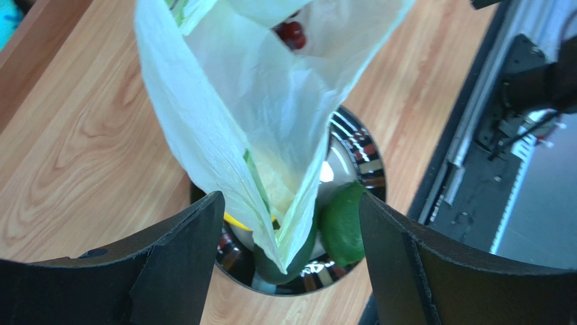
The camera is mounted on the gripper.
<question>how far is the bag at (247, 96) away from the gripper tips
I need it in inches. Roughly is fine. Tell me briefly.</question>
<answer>approx 6 inches</answer>
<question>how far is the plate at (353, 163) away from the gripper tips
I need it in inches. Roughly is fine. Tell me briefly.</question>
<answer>approx 9 inches</answer>
